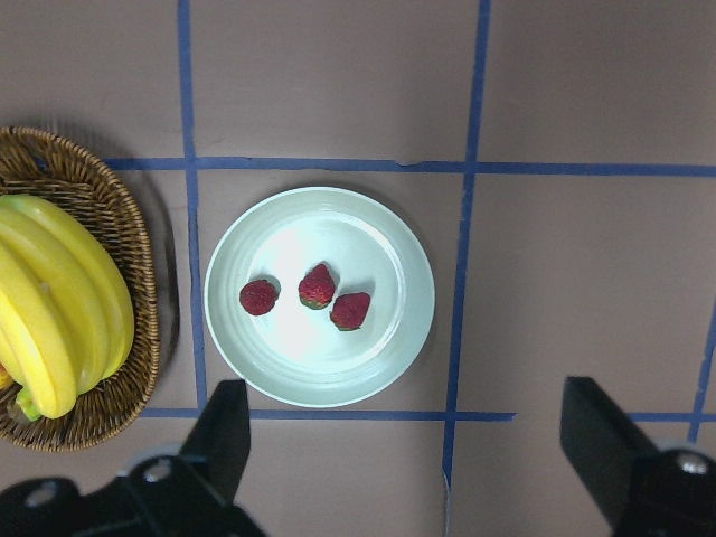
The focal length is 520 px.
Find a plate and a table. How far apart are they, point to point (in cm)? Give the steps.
Plate: pixel (380, 235), depth ≈ 44.6 cm
Table: pixel (581, 280), depth ≈ 47.0 cm
Difference in the image plane ≈ 18.4 cm
Depth difference = 47.0 − 44.6 = 2.4 cm
Straight-line distance = √(difference in the image plane² + depth difference²) = √(18.4² + 2.4²) = 18.6 cm
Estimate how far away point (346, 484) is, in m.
0.52
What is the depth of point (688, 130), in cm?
43.8
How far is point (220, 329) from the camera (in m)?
0.46
